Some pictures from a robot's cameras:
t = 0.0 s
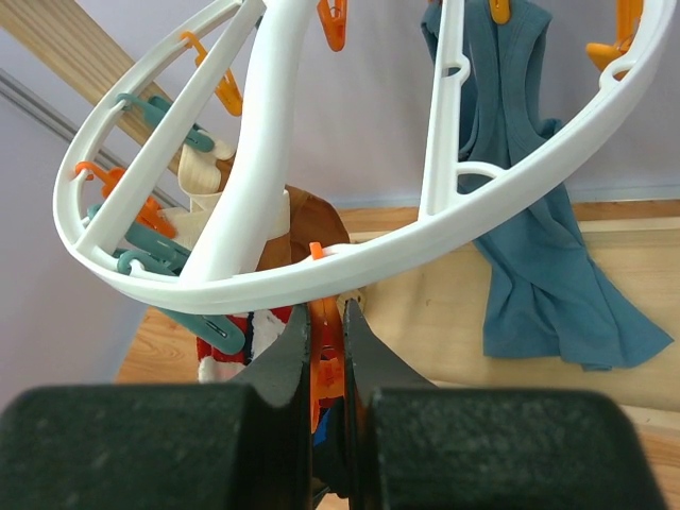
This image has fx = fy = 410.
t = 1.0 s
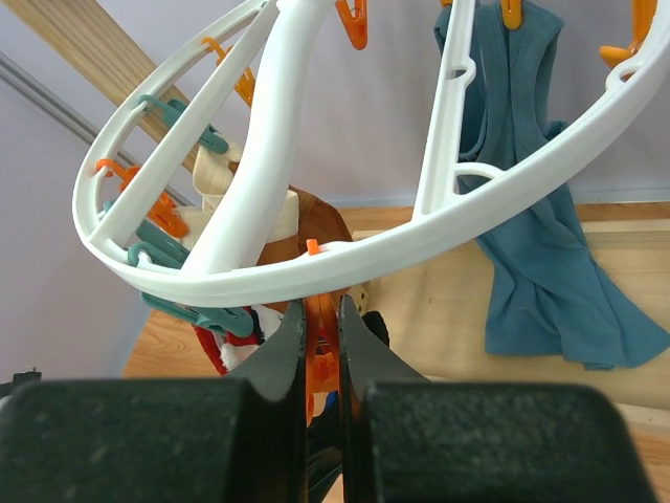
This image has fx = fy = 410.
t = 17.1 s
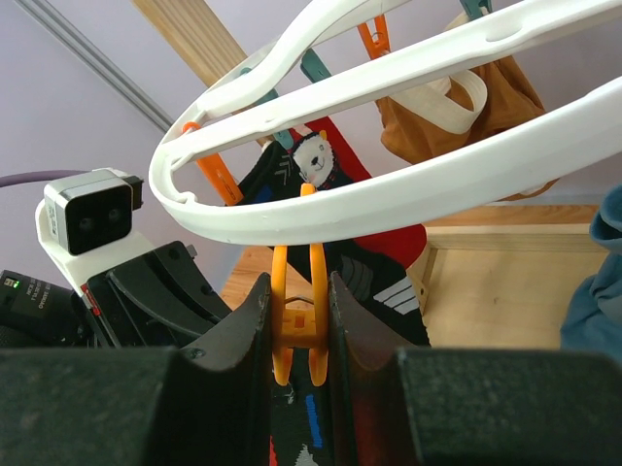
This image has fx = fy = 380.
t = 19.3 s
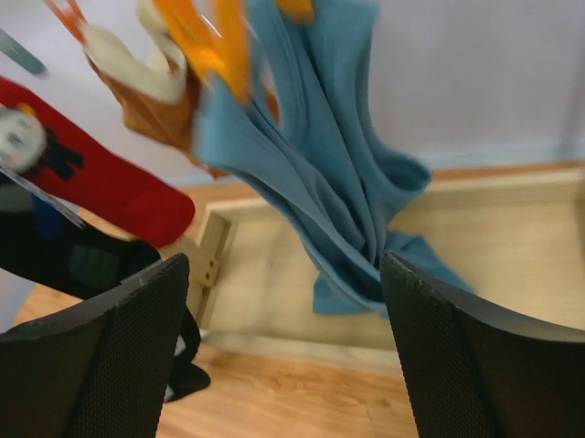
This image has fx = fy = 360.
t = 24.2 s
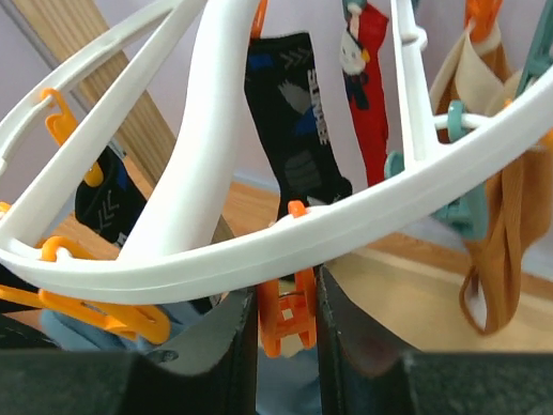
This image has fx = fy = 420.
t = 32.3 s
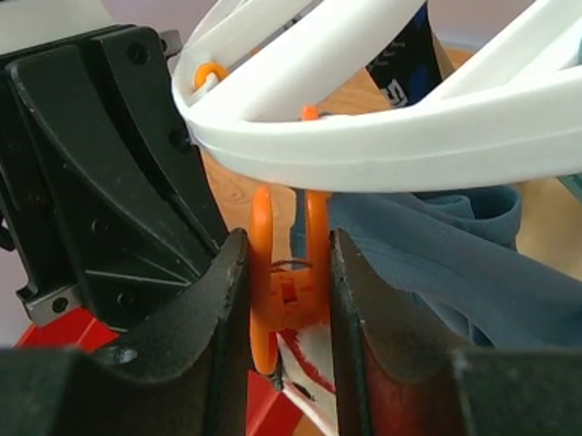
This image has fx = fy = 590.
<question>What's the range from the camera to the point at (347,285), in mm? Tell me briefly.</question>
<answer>About 104 millimeters from the camera.</answer>
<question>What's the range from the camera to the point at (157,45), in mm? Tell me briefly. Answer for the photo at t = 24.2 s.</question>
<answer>Close to 235 millimeters.</answer>
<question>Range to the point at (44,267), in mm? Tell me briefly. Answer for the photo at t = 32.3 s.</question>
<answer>Somewhere near 210 millimeters.</answer>
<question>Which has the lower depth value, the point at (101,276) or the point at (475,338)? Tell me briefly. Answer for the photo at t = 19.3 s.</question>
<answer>Closer: the point at (475,338)</answer>
